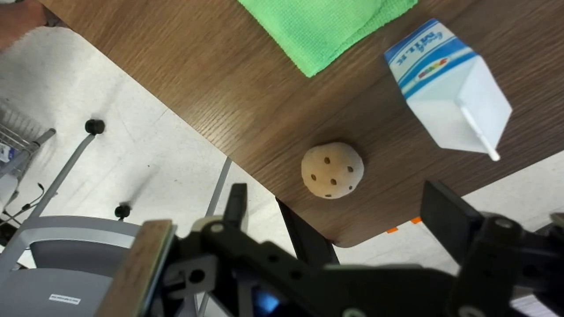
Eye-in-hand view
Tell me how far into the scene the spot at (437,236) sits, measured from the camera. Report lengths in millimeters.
148 millimeters from the camera.

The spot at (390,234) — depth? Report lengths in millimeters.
It's 1384 millimeters away.

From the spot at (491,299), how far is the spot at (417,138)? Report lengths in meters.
The distance is about 0.214 meters.

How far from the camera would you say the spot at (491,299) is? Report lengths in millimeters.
Roughly 73 millimeters from the viewpoint.

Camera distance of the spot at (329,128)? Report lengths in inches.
Around 10.9 inches.

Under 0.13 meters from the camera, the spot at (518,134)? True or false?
false

